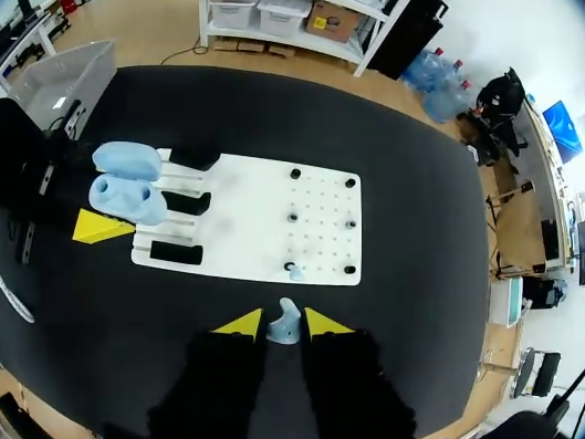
I'd like the distance from the camera to the point at (x=269, y=225).
a: 48.6 cm
b: 28.6 cm

b

I'd like the distance from the camera to the point at (x=301, y=376).
a: 41.5 cm
b: 25.3 cm

b

I'd like the distance from the camera to the point at (x=123, y=294).
a: 22.7 cm
b: 10.8 cm

a

I'd like the distance from the camera to the point at (x=278, y=212).
a: 29.2 cm
b: 61.3 cm

a

